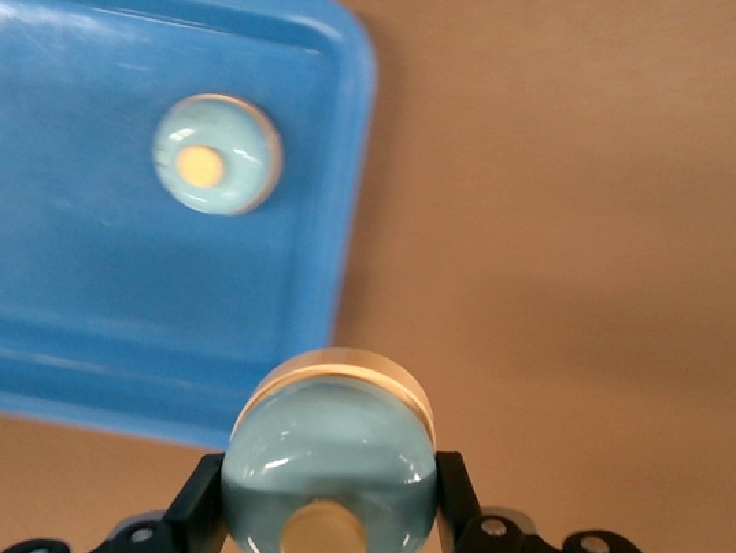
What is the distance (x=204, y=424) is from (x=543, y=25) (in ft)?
0.971

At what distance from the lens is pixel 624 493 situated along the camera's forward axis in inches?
14.57

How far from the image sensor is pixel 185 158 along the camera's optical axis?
255 millimetres

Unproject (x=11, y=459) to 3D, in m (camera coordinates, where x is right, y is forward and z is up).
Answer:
(-0.257, 0.377, -0.132)

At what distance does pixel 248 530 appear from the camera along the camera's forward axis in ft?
0.417

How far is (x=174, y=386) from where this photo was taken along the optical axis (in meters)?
0.338

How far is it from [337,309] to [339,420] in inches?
7.93

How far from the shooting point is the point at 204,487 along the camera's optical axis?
0.133m

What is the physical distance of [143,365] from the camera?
13.34 inches

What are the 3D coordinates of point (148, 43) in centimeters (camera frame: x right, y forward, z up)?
(-11.5, 27.8, 12.3)

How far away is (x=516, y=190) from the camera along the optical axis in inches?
11.82

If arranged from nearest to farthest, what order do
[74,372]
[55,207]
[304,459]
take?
[304,459]
[55,207]
[74,372]

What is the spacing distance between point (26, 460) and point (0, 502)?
0.163 feet

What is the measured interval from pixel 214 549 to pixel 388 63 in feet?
0.780

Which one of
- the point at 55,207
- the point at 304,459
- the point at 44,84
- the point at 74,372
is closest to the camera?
the point at 304,459

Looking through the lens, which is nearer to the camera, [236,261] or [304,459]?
[304,459]

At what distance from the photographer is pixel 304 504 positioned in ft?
0.398

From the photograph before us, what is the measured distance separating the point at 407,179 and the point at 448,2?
0.092 m

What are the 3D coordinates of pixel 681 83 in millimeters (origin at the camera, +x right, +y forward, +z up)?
(166, 279, 102)

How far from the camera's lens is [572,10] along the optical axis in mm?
269

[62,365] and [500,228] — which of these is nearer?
[500,228]

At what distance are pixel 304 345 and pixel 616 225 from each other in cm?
19.2
